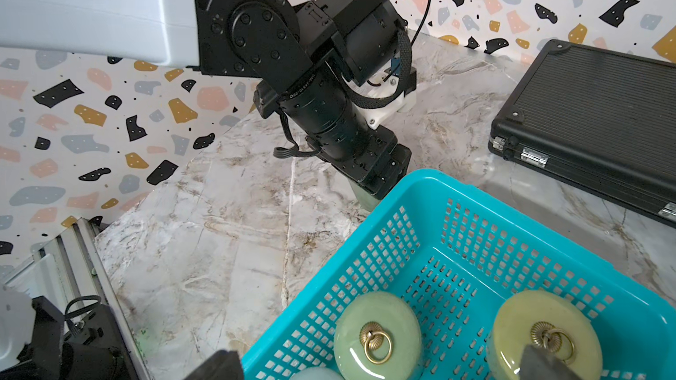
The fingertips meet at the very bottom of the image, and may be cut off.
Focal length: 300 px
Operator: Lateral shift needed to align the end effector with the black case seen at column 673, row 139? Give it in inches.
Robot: Right by 13.3 in
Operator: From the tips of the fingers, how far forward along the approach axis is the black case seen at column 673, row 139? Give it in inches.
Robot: 10.9 in
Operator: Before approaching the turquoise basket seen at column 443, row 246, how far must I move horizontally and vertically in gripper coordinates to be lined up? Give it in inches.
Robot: Right by 3.0 in, down by 5.4 in
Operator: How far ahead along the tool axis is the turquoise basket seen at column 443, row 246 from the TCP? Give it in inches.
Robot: 9.9 in
